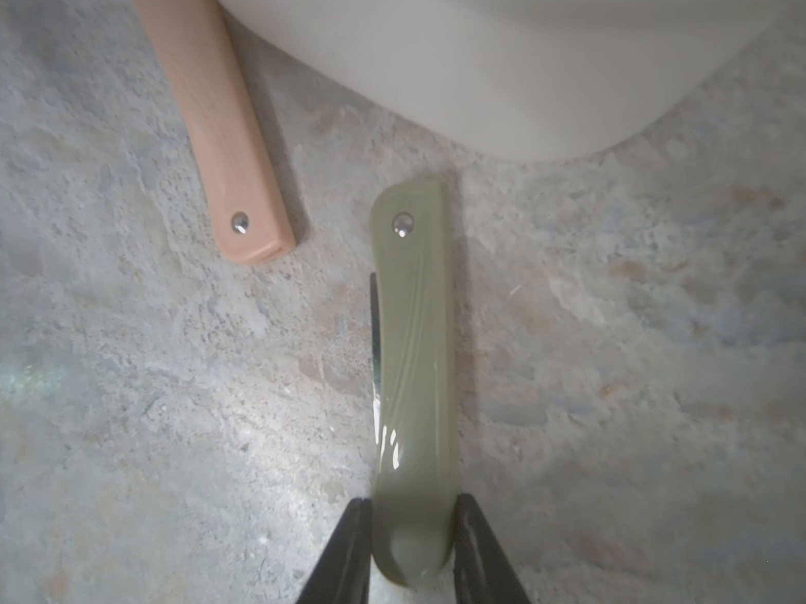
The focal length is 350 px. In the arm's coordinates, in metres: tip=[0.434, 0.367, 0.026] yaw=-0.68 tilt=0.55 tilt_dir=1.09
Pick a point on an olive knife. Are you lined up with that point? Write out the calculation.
Olive knife: pixel (414, 361)
Where the gripper would land: (412, 508)
Gap right in the picture ~ 0.001 m
Gap up in the picture ~ 0.038 m
Picture right, in the arm's axes = (cos(yaw), sin(yaw)) = (cos(-0.68), sin(-0.68)) = (0.778, -0.629)
Picture up, in the arm's axes = (-sin(yaw), cos(yaw)) = (0.629, 0.778)
Move = gap right * picture right + gap up * picture up = 0.001 * (0.778, -0.629) + 0.038 * (0.629, 0.778) = (0.025, 0.029) m
New position = tip + move = (0.434, 0.367) + (0.025, 0.029) = (0.459, 0.396) m
Length of the move = sqrt(0.025**2 + 0.029**2) = 0.038 m
Lined up (within 0.02 m)? 0.038 >= 0.02, so no
